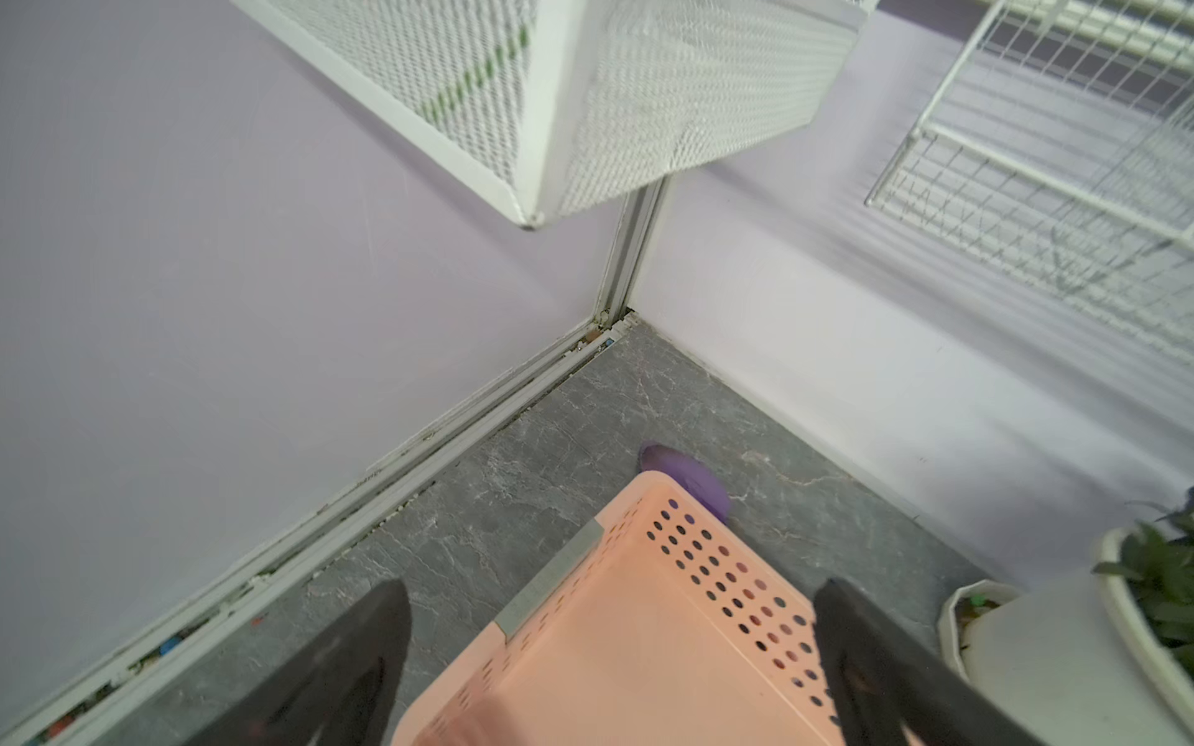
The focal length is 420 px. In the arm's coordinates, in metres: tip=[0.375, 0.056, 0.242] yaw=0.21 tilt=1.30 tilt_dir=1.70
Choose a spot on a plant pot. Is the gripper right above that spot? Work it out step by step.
Plant pot: pixel (1051, 654)
Going straight down, the gripper lands: below the picture
Gap right in the picture: about 0.363 m
Gap up in the picture: about 0.047 m
Picture right, in the arm's axes = (cos(yaw), sin(yaw)) = (cos(0.21), sin(0.21)) = (0.978, 0.208)
Picture up, in the arm's axes = (-sin(yaw), cos(yaw)) = (-0.208, 0.978)
Move = gap right * picture right + gap up * picture up = 0.363 * (0.978, 0.208) + 0.047 * (-0.208, 0.978) = (0.345, 0.121) m
Target = tip + move = (0.375, 0.056) + (0.345, 0.121) = (0.720, 0.177) m
Distance to move = sqrt(0.345^2 + 0.121^2) = 0.366 m
Lined up (within 0.02 m)? 0.366 >= 0.02, so no
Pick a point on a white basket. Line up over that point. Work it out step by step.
White basket: pixel (561, 99)
Going straight down, the gripper lands: below the picture
Gap right in the picture: about -0.029 m
Gap up in the picture: about 0.061 m
Picture right, in the arm's axes = (cos(yaw), sin(yaw)) = (cos(0.21), sin(0.21)) = (0.978, 0.208)
Picture up, in the arm's axes = (-sin(yaw), cos(yaw)) = (-0.208, 0.978)
Move = gap right * picture right + gap up * picture up = -0.029 * (0.978, 0.208) + 0.061 * (-0.208, 0.978) = (-0.041, 0.054) m
Target = tip + move = (0.375, 0.056) + (-0.041, 0.054) = (0.334, 0.110) m
Distance to move = sqrt((-0.041)^2 + 0.054^2) = 0.068 m
Lined up to begin with (within 0.02 m)? 0.068 >= 0.02, so no
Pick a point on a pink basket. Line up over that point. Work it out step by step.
Pink basket: pixel (653, 643)
Going straight down, the gripper lands: below the picture
Gap right in the picture: about 0.100 m
Gap up in the picture: about 0.058 m
Picture right, in the arm's axes = (cos(yaw), sin(yaw)) = (cos(0.21), sin(0.21)) = (0.978, 0.208)
Picture up, in the arm's axes = (-sin(yaw), cos(yaw)) = (-0.208, 0.978)
Move = gap right * picture right + gap up * picture up = 0.100 * (0.978, 0.208) + 0.058 * (-0.208, 0.978) = (0.086, 0.078) m
Target = tip + move = (0.375, 0.056) + (0.086, 0.078) = (0.461, 0.134) m
Distance to move = sqrt(0.086^2 + 0.078^2) = 0.116 m
Lined up to begin with (within 0.02 m)? 0.116 >= 0.02, so no
